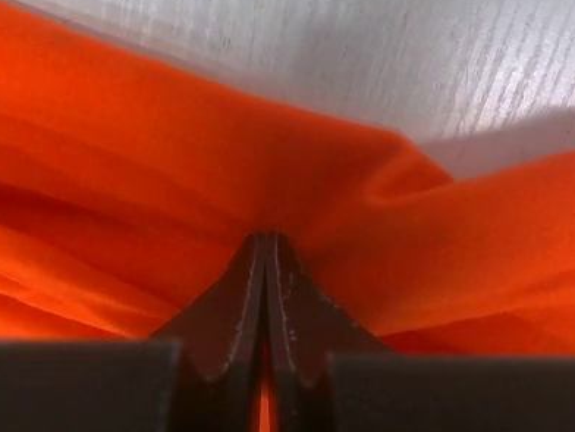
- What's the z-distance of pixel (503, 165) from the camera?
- Roughly 0.136 m.
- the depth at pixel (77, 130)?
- Looks like 0.143 m.
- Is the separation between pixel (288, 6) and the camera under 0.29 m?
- Yes
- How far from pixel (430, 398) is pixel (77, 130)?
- roughly 0.130 m
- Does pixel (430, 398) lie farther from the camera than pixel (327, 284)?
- No
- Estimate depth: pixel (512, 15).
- Close to 0.125 m.
